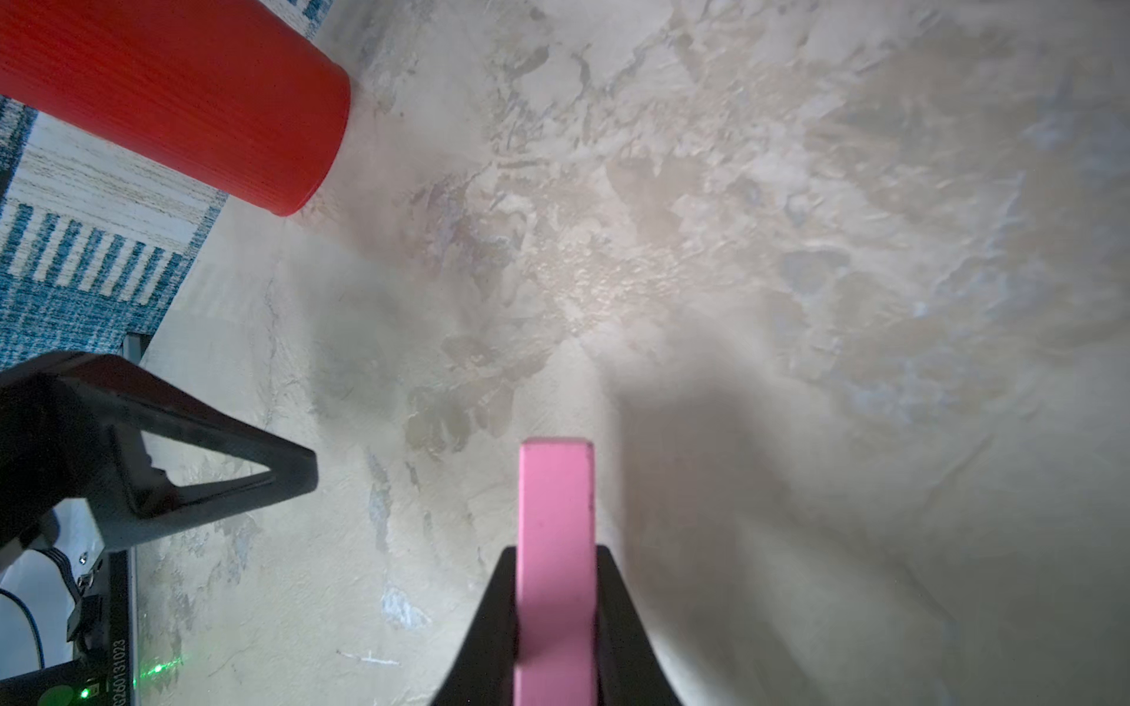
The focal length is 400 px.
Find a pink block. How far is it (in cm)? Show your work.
Position in the image: (555, 668)
Opposite edges: (517, 572), (595, 572)
Size in pixels = 595 − 517 = 78 px
Actual size ≈ 1.5 cm
Depth = focal length × actual size / size in pixels = 400 × 1.5 / 78 = 7.7 cm
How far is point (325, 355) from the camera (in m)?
0.215
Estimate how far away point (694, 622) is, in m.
0.101
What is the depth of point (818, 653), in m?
0.088
